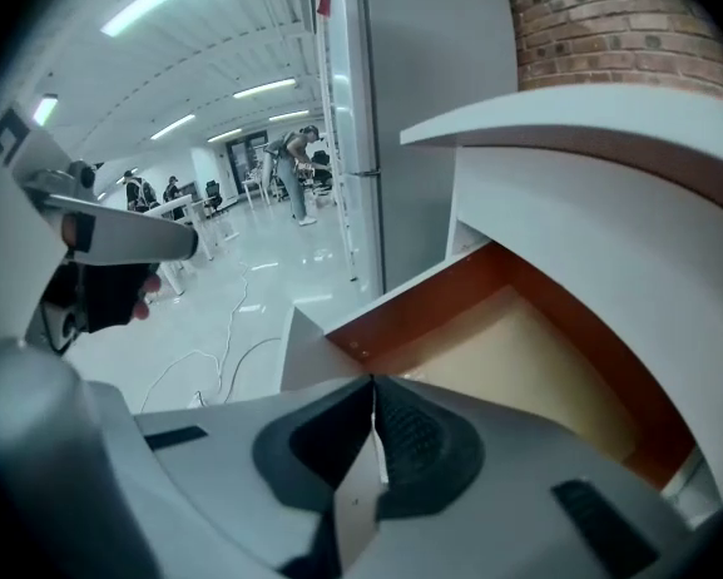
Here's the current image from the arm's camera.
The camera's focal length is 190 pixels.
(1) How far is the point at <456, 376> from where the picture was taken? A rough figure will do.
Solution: Looks like 21 centimetres.
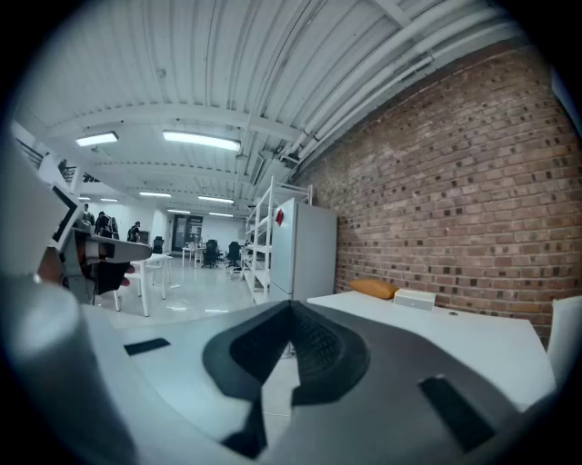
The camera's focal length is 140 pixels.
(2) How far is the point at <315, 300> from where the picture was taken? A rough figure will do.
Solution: Looks like 86 centimetres.
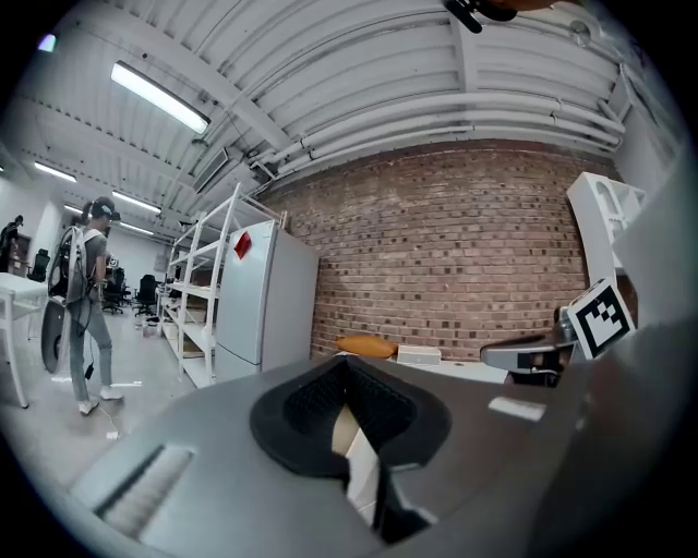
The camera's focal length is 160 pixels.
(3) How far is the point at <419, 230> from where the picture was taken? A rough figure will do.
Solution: Looks like 113 centimetres.
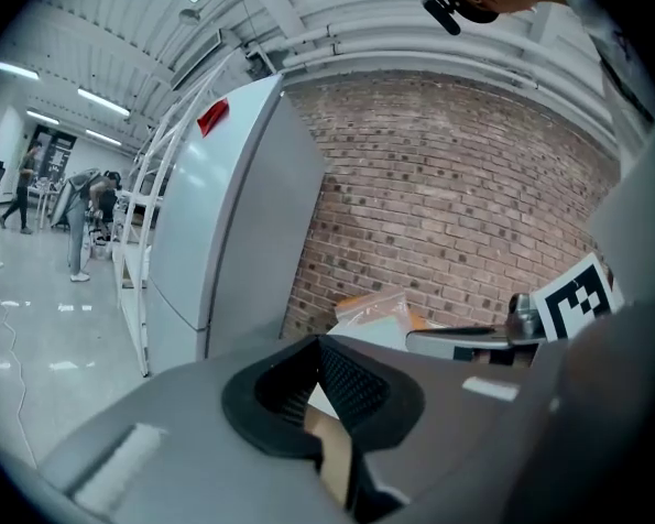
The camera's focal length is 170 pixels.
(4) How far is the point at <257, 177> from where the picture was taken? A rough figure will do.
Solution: Looks like 45 centimetres.
